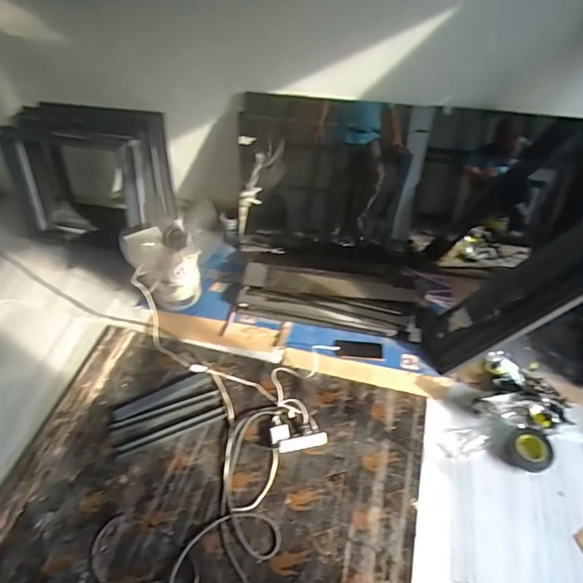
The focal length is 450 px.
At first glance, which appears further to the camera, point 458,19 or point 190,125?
point 190,125

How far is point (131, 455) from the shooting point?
1.402 metres

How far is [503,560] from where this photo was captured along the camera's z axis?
4.005ft

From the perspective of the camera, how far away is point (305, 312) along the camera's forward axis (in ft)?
5.738

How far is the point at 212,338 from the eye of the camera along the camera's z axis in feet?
5.671

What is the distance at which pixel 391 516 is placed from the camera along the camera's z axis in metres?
1.286

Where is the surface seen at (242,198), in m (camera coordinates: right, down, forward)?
(-0.249, -0.471, 2.271)

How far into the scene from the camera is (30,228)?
2.087 meters

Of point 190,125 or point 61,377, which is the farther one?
point 190,125

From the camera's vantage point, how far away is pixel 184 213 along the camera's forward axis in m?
2.243

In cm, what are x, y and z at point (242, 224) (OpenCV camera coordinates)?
(-26.2, -35.6, 238.6)

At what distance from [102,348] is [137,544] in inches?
27.74

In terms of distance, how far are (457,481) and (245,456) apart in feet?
2.138

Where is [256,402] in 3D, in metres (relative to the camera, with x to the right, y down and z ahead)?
(-0.122, 0.380, 1.533)

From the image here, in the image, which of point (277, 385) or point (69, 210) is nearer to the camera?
point (277, 385)

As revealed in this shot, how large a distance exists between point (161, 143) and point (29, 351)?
103.5 centimetres

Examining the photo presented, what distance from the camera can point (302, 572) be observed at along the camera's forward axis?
1203 millimetres

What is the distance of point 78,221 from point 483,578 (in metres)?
2.106

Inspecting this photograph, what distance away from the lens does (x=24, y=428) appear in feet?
5.019

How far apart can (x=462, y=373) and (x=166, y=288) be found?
1139mm

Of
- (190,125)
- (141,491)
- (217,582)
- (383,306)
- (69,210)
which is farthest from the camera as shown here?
(69,210)

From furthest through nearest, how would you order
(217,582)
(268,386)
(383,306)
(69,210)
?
(69,210) > (383,306) > (268,386) > (217,582)

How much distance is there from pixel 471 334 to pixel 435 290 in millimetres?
353
